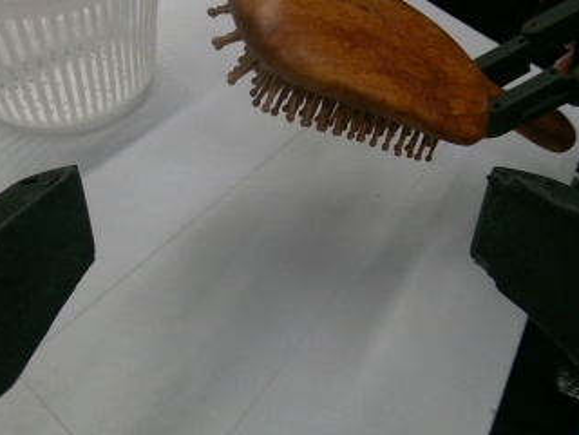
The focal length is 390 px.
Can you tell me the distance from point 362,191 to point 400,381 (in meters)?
0.13

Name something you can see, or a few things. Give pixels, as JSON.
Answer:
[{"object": "hairbrush", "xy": [362, 64]}]

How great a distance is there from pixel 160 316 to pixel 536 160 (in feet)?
1.18

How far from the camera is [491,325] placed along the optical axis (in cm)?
26.3

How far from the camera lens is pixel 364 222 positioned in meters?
0.28

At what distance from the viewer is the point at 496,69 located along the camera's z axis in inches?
8.37

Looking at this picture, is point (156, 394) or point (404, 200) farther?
point (404, 200)

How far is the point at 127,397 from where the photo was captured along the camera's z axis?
0.17 metres

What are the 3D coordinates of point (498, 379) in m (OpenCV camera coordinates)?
(0.123, 0.096, 0.242)

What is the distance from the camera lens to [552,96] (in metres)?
0.20

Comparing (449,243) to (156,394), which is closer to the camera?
(156,394)

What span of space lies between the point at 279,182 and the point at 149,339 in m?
0.13

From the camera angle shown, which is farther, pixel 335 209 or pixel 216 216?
pixel 335 209

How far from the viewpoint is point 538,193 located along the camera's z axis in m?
0.08

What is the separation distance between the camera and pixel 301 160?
28.8 cm

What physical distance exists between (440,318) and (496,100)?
0.432 feet

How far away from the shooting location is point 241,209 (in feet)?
0.82

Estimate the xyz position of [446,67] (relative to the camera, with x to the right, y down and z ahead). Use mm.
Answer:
(66, -63, 171)
